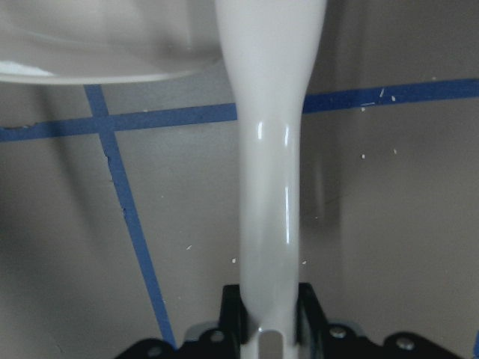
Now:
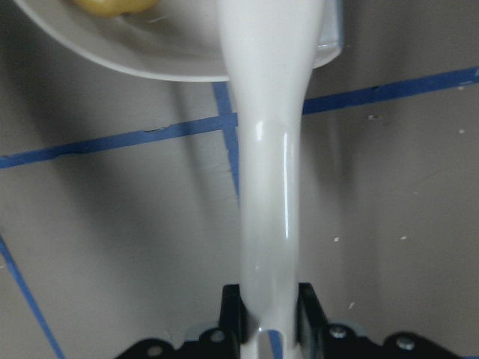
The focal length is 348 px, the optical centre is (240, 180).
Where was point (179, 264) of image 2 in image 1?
[60, 277]
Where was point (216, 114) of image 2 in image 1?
[90, 114]
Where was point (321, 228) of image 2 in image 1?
[215, 247]
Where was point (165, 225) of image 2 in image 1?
[40, 235]
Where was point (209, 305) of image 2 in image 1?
[98, 320]
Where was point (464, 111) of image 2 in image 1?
[365, 134]
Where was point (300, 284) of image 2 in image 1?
on the gripper
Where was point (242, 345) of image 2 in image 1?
moved
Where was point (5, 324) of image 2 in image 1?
out of view
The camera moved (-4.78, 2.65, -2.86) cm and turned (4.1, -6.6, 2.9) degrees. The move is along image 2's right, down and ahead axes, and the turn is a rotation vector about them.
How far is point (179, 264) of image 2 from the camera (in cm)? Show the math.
Same point in image 1: (60, 277)
Lens distortion: small
With the camera's turn undone = (60, 277) rotated by (-4.1, 6.6, -2.9) degrees = (110, 307)
Shift in x = 110 - 179 = -69 px
Pixels from centre = 110 - 240 = -130 px
Depth = (focal length * move right - pixels from centre * move ahead) / shift = (348 * (-4.78) - (-130) * (-2.86)) / (-69) = (-1663.44 - 371.8) / (-69) = -2035.24 / (-69) = 29.5 cm
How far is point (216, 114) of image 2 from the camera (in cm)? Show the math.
Same point in image 1: (90, 114)
Lens distortion: small
With the camera's turn undone = (90, 114) rotated by (-4.1, 6.6, -2.9) degrees = (134, 148)
Shift in x = 134 - 216 = -82 px
Pixels from centre = 134 - 240 = -106 px
Depth = (focal length * move right - pixels from centre * move ahead) / shift = (348 * (-4.78) - (-106) * (-2.86)) / (-82) = (-1663.44 - 303.16) / (-82) = -1966.6 / (-82) = 24.0 cm
